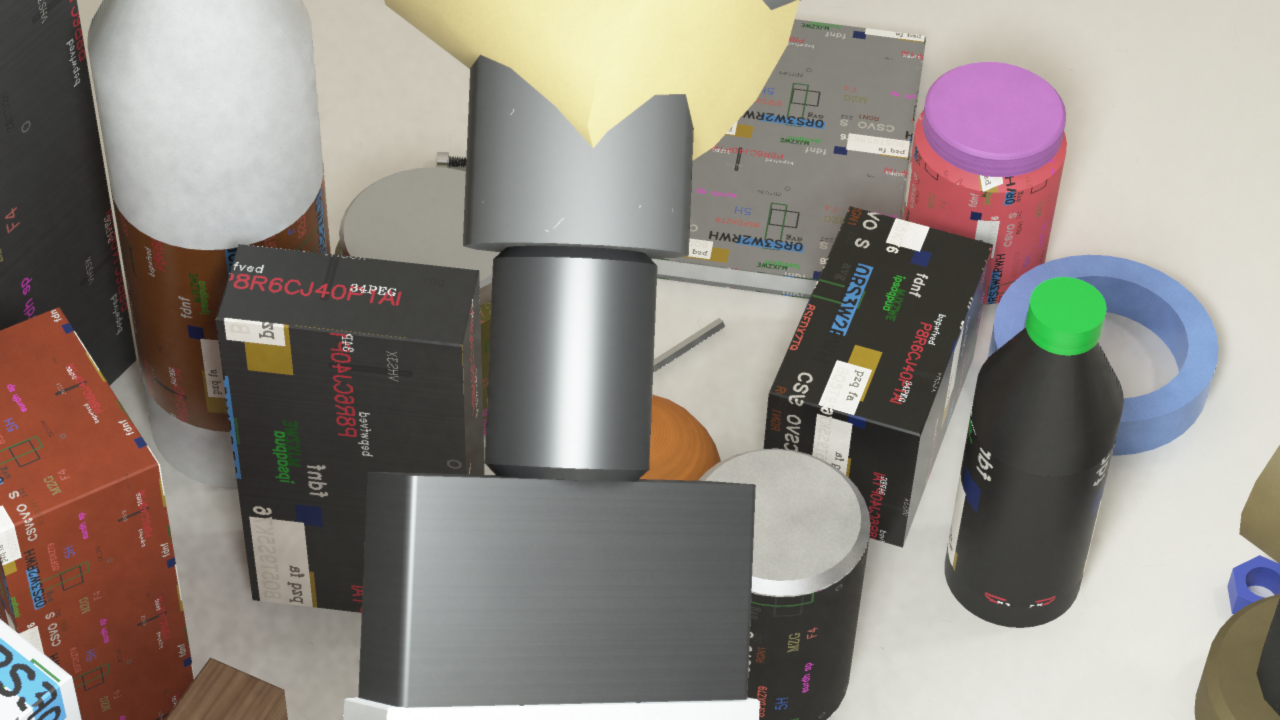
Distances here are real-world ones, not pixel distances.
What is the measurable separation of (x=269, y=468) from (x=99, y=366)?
0.169m

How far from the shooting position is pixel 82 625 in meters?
1.091

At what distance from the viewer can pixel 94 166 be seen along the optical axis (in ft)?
3.921

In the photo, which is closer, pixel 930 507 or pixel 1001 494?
pixel 1001 494

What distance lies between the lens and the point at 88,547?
1.061m

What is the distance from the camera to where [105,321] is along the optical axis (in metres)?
1.258

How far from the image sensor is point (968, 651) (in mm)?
1200

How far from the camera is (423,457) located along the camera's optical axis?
111.9 centimetres

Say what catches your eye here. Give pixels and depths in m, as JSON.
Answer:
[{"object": "nut", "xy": [1252, 576], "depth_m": 1.221}, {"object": "bottle", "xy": [1035, 462], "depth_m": 1.126}]

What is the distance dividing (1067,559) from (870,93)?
1.061 feet

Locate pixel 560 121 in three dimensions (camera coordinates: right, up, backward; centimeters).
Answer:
(-1.9, 5.8, -68.3)

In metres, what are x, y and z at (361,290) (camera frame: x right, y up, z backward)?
(-0.108, 0.027, -1.083)

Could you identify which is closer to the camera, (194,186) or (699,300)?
(194,186)

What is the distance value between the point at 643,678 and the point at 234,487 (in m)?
0.571

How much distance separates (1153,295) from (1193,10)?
0.234 metres

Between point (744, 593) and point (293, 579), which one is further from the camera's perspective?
point (293, 579)

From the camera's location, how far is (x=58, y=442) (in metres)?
1.055

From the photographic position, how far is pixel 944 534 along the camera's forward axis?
1.242m
